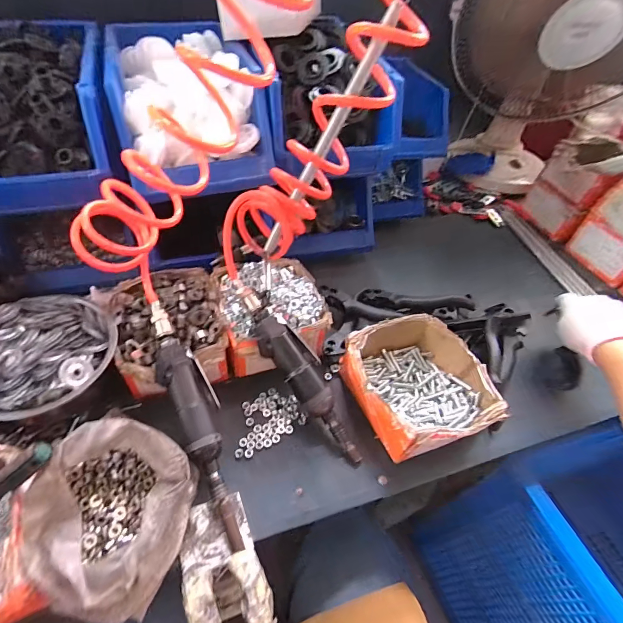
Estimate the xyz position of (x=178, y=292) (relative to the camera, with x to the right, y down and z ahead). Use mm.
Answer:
(-185, -24, 483)

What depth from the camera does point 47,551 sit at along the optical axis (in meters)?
0.279

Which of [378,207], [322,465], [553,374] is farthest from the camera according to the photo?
[378,207]

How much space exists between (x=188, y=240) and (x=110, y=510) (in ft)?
1.389

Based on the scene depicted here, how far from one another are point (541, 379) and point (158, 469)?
1.923 feet

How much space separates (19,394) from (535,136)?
4.564 feet

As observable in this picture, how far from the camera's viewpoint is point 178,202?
1.424 ft

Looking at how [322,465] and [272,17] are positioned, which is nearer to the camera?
[322,465]

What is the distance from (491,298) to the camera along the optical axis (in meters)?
0.827

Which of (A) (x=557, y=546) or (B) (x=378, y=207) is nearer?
(A) (x=557, y=546)

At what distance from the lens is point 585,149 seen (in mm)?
829

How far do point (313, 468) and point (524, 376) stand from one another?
42.0cm

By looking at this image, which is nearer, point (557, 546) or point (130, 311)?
point (130, 311)

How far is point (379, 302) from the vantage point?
0.604 metres

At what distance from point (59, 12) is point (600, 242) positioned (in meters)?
1.086

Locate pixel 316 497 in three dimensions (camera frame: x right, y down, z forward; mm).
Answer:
(3, 219, 408)

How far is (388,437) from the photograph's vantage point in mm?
432

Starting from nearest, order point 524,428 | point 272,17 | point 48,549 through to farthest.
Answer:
point 48,549 → point 272,17 → point 524,428

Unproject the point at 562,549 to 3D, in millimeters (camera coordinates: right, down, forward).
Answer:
(341, 332, 510)

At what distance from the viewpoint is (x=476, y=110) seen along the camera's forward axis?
1054mm

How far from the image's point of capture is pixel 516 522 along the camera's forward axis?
60.5cm

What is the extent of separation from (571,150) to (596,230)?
0.162 m

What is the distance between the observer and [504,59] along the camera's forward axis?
958mm
